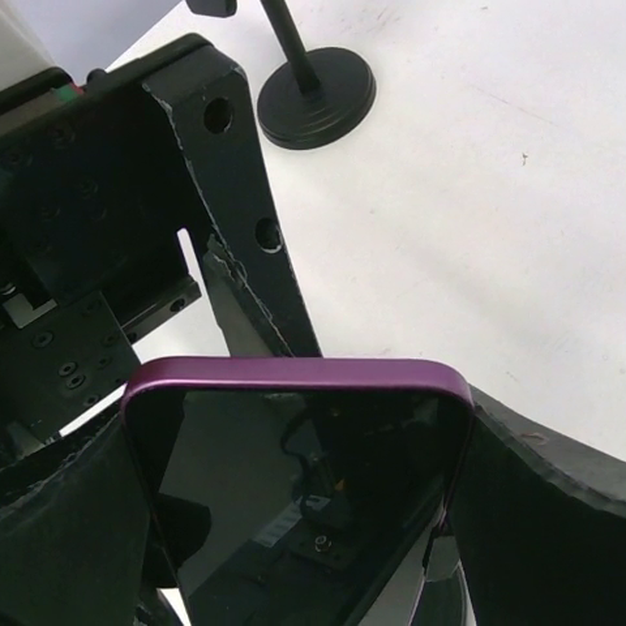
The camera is 36 cm above the work surface.
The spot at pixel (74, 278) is 26 cm above the work surface.
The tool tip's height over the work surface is 23 cm.
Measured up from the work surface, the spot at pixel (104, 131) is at 29 cm.
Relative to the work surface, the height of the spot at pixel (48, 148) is 29 cm.
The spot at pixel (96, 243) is 27 cm above the work surface.
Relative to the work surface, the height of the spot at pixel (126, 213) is 27 cm.
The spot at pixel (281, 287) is 24 cm above the work surface.
